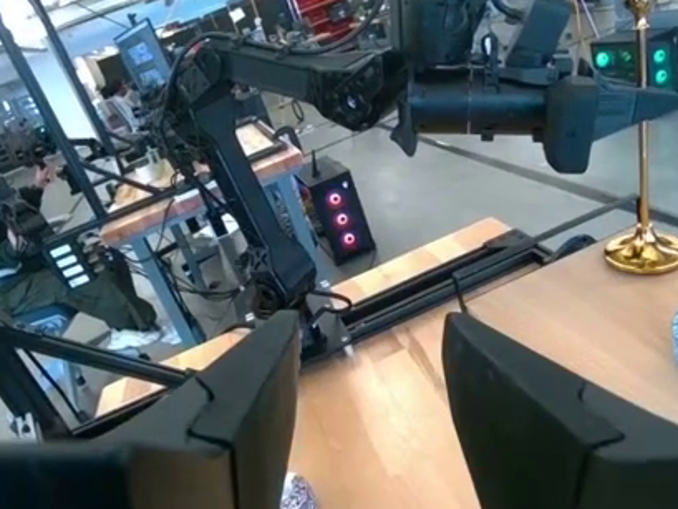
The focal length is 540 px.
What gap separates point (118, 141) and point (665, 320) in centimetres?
275.9

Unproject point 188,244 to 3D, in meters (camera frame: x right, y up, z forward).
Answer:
(-0.860, 0.058, 3.044)

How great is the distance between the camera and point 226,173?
65.8 cm

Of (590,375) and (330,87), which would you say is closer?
(590,375)

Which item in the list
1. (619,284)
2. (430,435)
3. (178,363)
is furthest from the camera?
(178,363)

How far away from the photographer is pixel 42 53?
2.74m

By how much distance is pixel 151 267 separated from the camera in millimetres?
1930

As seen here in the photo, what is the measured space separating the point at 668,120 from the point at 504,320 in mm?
3366

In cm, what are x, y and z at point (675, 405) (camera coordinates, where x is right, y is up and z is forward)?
(21.4, -9.6, 34.7)

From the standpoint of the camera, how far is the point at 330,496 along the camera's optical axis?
0.56m

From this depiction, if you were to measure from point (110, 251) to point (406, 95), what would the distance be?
179.2 cm

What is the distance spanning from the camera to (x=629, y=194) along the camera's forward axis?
263.4cm

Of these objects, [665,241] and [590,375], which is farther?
[665,241]

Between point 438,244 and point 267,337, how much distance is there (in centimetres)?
88.8

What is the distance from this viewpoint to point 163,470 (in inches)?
1.61

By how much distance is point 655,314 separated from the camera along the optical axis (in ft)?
1.39

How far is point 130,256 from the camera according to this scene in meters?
2.12
